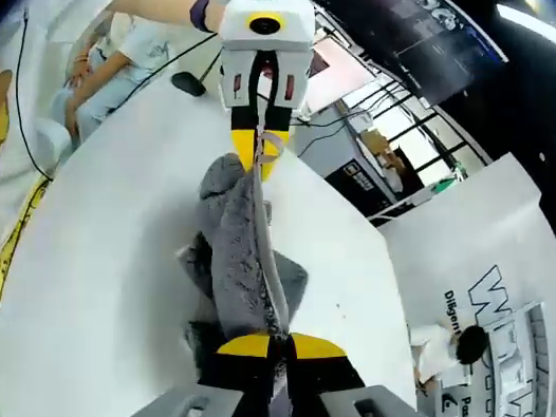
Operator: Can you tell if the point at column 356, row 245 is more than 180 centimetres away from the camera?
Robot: No.
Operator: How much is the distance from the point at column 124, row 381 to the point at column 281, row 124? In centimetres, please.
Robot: roughly 31.6 centimetres
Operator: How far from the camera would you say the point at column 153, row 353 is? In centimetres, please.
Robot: Maybe 18.3 centimetres.
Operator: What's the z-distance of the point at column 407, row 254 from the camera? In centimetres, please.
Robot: 252.0 centimetres or so.
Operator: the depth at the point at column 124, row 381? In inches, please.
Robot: The point at column 124, row 381 sits about 5.4 inches away.
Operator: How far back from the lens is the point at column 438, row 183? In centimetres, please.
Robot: About 205.2 centimetres.
